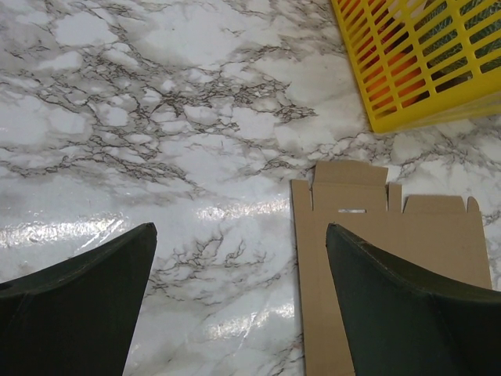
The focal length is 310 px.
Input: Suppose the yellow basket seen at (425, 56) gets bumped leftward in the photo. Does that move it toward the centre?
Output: Yes
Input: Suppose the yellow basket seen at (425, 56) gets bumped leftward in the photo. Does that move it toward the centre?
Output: Yes
